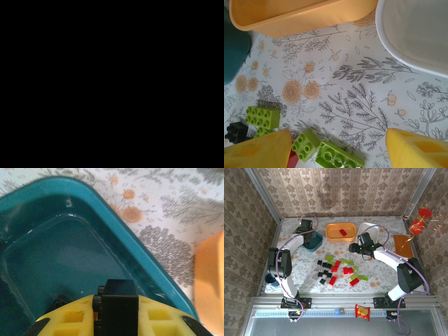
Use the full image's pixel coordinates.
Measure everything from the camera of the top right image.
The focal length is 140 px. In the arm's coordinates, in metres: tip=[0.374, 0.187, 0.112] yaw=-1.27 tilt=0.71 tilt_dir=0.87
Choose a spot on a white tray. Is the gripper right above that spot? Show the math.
White tray: pixel (409, 42)
Going straight down, the gripper lands at: (368, 120)
Gap right in the picture ≈ 0.057 m
Gap up in the picture ≈ 0.094 m
Picture right, in the arm's axes = (cos(yaw), sin(yaw)) = (cos(-1.27), sin(-1.27)) = (0.296, -0.955)
Picture up, in the arm's axes = (-sin(yaw), cos(yaw)) = (0.955, 0.296)
Move = gap right × picture right + gap up × picture up = 0.057 × (0.296, -0.955) + 0.094 × (0.955, 0.296) = (0.107, -0.027) m
New position = tip + move = (0.374, 0.187) + (0.107, -0.027) = (0.481, 0.160) m
Length of the move = √(0.107² + (-0.027)²) = 0.110 m
Lined up (within 0.02 m)? 0.110 ≥ 0.02, so no
